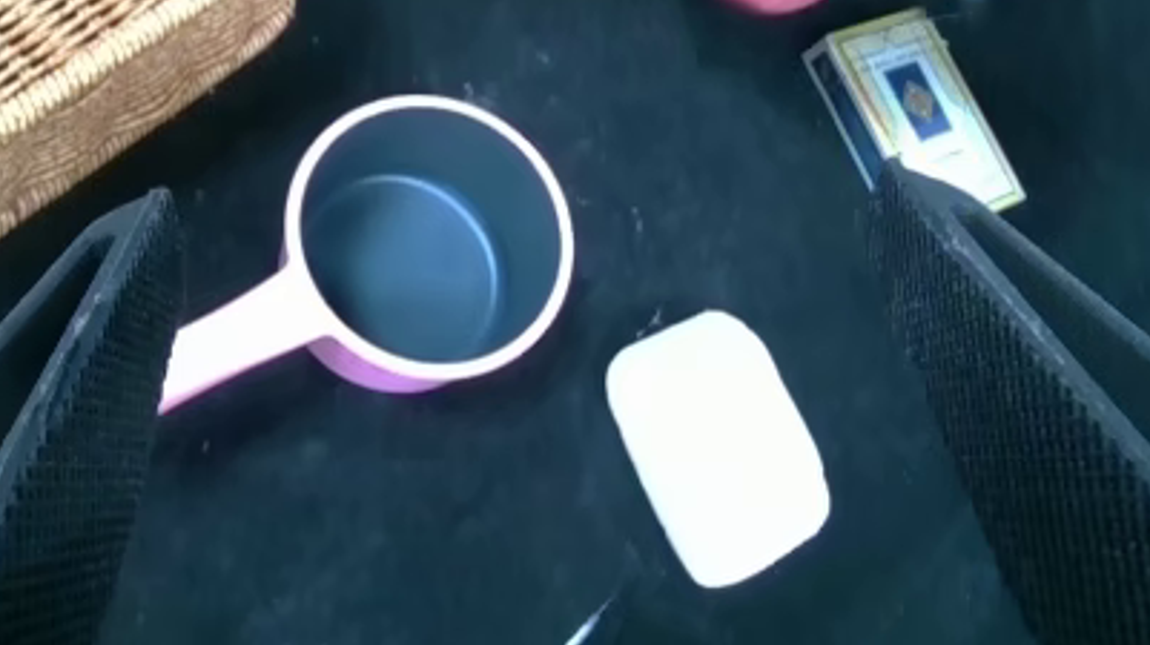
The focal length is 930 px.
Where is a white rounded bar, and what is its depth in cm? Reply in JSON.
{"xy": [721, 445], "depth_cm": 31.5}
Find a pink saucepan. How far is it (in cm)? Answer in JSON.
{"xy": [411, 250], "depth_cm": 32.0}
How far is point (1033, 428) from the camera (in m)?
0.086
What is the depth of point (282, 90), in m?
0.328
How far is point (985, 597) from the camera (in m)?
0.347
